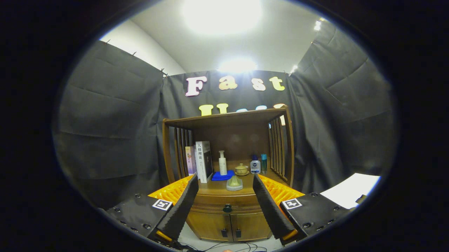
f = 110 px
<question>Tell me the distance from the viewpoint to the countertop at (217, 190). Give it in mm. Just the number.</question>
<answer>457</answer>
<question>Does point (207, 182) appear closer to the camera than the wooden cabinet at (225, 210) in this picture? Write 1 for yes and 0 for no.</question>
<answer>0</answer>
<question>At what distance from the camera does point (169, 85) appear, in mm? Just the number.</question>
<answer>1168</answer>
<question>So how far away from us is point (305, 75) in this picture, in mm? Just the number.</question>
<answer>1042</answer>
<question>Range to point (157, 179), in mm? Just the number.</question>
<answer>825</answer>
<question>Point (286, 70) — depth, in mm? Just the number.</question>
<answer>1690</answer>
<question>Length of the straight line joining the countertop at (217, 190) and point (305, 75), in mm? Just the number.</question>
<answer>1623</answer>
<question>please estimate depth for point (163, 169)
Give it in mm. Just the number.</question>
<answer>918</answer>
